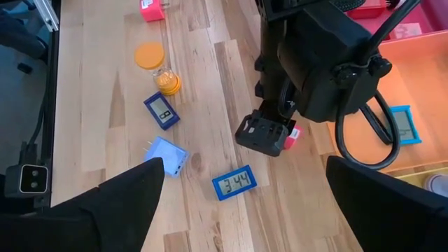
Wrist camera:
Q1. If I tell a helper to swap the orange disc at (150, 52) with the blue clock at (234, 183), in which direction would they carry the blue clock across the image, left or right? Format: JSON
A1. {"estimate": "left"}

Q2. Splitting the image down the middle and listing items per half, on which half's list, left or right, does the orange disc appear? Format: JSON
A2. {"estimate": "left"}

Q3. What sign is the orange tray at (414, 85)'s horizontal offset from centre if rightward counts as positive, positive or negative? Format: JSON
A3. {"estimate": "positive"}

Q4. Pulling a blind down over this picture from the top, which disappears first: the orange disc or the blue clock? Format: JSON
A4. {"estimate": "the orange disc"}

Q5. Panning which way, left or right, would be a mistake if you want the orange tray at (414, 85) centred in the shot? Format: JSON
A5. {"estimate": "left"}

